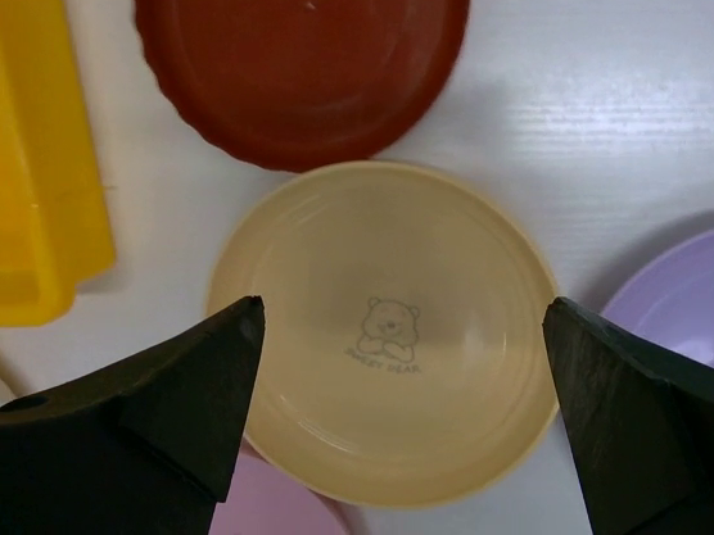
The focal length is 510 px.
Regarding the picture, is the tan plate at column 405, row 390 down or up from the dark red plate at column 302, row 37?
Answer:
down
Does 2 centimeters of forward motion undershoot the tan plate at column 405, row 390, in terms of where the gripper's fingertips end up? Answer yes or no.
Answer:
yes
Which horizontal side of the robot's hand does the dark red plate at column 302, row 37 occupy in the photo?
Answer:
left
